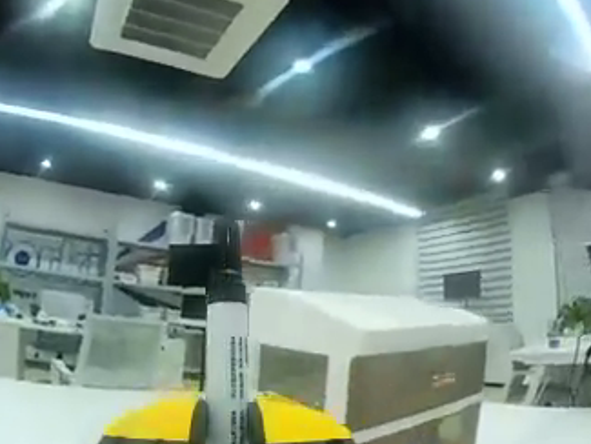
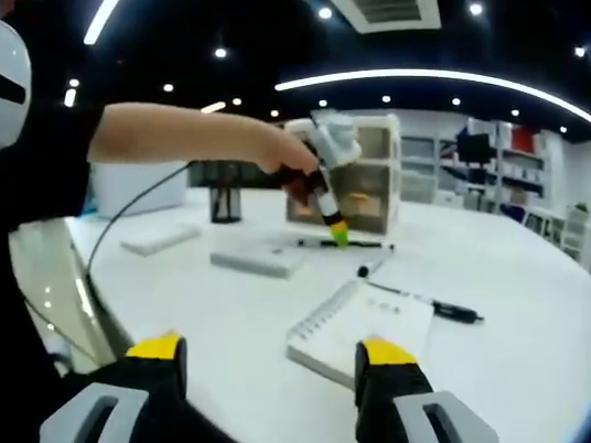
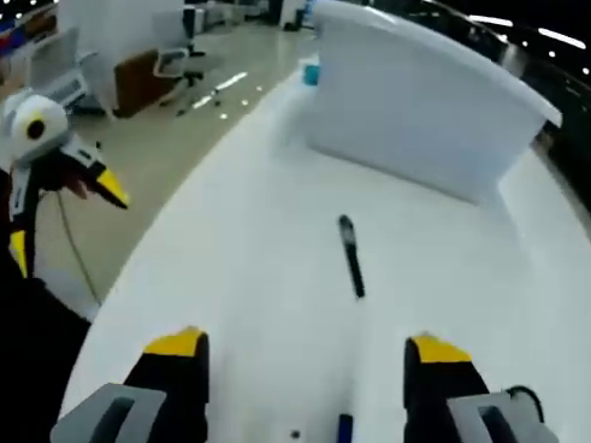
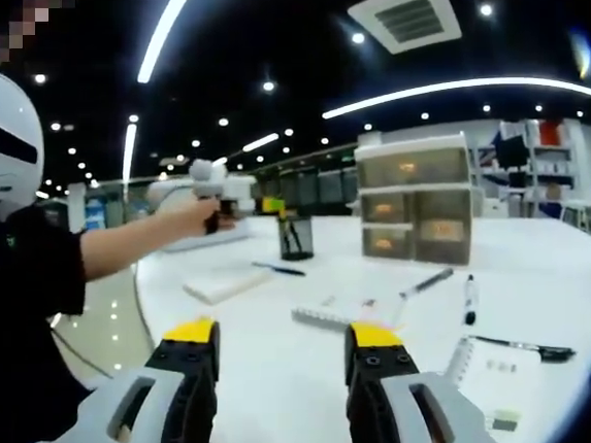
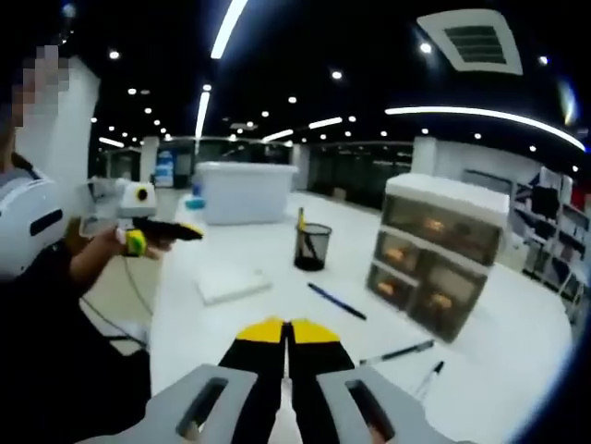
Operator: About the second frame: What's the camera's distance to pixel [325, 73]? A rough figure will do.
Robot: 3.6 metres
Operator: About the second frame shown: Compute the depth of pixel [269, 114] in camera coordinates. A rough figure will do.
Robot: 5.1 metres
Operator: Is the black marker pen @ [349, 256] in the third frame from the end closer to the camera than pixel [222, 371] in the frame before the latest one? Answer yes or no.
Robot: No
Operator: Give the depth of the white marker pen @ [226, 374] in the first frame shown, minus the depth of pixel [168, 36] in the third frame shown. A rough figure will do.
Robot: -1.4 metres
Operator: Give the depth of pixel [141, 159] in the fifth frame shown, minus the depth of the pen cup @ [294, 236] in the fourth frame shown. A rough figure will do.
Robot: 4.2 metres
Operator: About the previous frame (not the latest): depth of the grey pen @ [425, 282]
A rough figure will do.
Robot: 0.3 metres
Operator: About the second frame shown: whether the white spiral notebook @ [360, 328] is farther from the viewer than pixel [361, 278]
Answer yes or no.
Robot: No
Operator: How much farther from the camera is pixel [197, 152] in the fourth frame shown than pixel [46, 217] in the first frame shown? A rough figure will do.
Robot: 0.9 metres
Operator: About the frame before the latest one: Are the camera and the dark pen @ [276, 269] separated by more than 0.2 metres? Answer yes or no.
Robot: Yes
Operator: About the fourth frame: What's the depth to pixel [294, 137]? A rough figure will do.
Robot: 5.4 metres
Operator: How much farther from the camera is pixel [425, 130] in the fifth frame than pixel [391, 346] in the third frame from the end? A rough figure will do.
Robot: 3.4 metres
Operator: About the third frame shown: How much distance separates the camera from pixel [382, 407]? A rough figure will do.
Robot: 0.2 metres
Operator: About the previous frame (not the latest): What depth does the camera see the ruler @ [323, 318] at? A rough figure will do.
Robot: 0.2 metres
